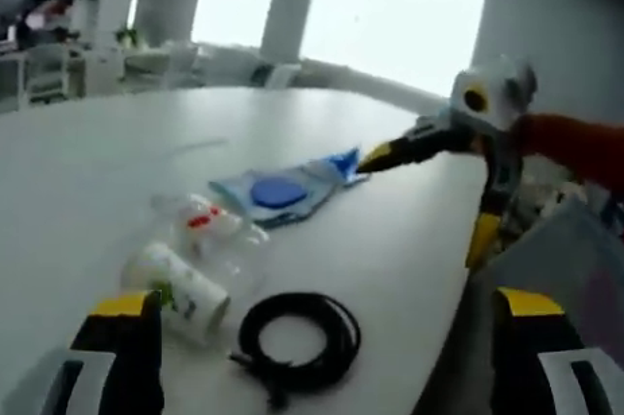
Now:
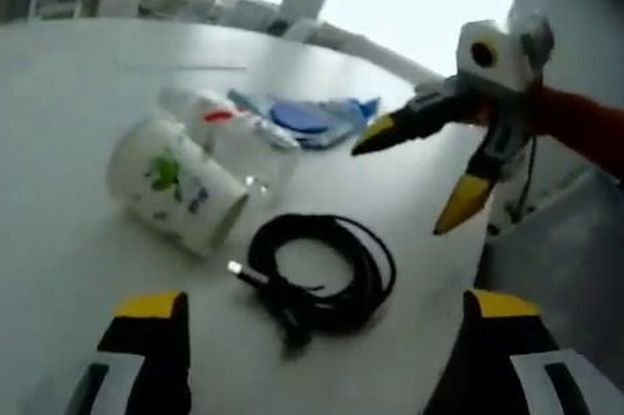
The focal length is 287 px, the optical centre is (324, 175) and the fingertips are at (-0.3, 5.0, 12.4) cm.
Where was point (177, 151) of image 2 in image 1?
[168, 273]
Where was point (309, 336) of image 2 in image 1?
[289, 397]
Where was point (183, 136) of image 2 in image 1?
[171, 256]
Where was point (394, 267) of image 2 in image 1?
[358, 330]
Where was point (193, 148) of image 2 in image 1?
[180, 266]
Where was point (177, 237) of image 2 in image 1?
[179, 333]
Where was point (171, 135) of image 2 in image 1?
[162, 258]
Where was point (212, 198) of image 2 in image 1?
[199, 308]
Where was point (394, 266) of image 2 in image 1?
[358, 329]
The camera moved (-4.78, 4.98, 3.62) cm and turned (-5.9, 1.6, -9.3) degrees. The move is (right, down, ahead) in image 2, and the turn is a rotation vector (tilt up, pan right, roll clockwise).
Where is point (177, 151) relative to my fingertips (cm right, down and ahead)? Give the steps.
In image 1: (168, 273)
Lens distortion: too large to triangulate
Depth ≈ 15.5 cm
Right of the camera ≈ -8.8 cm
Down from the camera ≈ -1.4 cm
From the fingertips = (right, down, depth) - fingertips = (-8.8, -1.4, 15.5) - (-0.3, 5.0, 12.4) = (-8.5, -6.4, 3.1) cm
Would the fingertips close on that exact spot? no
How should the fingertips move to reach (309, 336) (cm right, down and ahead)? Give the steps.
In image 1: (289, 397)
Lens distortion: too large to triangulate
Depth ≈ 14.3 cm
Right of the camera ≈ -0.8 cm
Down from the camera ≈ 9.0 cm
From the fingertips = (right, down, depth) - fingertips = (-0.8, 9.0, 14.3) - (-0.3, 5.0, 12.4) = (-0.5, 4.0, 1.9) cm
Would the fingertips close on that exact spot? no
